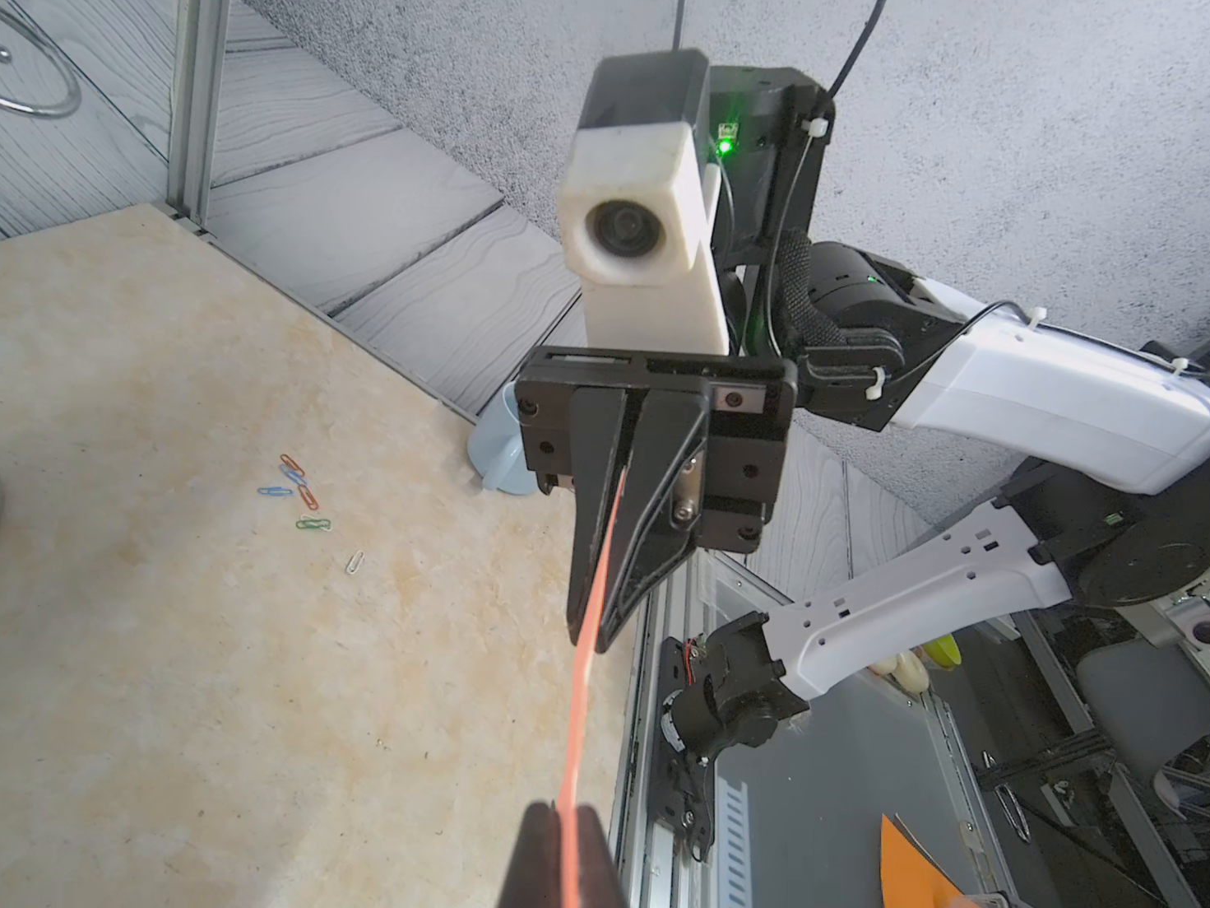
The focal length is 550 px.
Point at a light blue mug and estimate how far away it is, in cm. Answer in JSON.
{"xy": [494, 447], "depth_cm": 61.0}
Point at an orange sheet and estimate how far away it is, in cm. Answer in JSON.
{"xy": [916, 889], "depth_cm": 60.9}
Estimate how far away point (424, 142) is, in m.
0.611
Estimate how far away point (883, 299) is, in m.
0.245
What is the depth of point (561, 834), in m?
0.084
